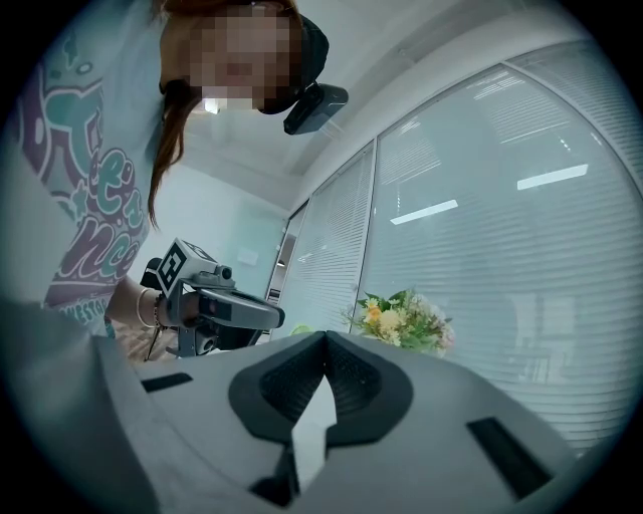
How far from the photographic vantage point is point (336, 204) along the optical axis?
120.6 cm

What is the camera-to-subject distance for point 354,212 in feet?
3.08

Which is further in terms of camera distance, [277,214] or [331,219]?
[277,214]

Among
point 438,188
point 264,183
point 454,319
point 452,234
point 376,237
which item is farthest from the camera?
point 264,183

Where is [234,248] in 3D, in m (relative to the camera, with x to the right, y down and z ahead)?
(-1.342, -0.147, 2.007)

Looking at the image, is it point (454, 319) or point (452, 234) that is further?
point (452, 234)

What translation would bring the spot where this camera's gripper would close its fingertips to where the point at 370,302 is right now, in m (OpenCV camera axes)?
(0.114, 0.056, 0.251)

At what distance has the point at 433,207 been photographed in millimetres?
482

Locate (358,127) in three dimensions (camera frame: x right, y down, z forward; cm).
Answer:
(34.5, -144.0, 134.8)

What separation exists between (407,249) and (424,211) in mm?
166

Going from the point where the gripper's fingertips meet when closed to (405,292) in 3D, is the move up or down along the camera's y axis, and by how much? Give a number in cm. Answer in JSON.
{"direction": "down", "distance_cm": 3.5}

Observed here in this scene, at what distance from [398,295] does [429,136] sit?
0.83 metres

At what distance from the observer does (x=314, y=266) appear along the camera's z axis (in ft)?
3.68

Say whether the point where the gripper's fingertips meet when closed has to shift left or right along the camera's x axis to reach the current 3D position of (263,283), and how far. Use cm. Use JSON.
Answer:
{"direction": "left", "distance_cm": 94.6}

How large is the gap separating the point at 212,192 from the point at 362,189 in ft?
7.45

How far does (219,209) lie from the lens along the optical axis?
194.0 centimetres

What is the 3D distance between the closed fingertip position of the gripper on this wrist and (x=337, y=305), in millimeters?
688

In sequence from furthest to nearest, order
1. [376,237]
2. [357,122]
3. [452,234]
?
[357,122] → [376,237] → [452,234]

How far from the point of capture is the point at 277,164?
259.6 centimetres

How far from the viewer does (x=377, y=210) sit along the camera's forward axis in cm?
75.2

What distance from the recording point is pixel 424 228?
495mm

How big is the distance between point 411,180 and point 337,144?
1672 millimetres

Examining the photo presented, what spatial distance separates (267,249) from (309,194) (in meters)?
1.06

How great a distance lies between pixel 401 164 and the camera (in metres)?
0.69

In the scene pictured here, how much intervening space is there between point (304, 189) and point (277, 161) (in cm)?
108.7

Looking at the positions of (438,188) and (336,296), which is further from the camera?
(336,296)

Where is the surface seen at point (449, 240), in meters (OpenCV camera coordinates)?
(0.389, -0.058, 0.403)
